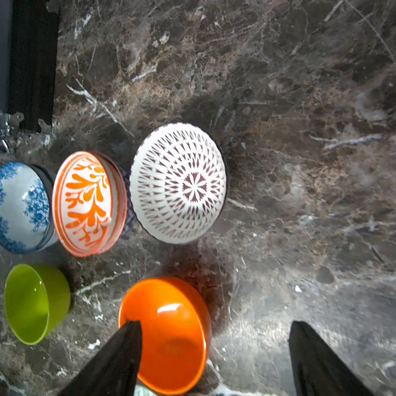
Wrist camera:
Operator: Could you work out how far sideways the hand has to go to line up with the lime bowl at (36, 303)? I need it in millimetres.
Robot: 304 mm left, more or less.
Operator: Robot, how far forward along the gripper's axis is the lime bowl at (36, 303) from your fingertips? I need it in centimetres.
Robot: Looks like 20.4 cm.
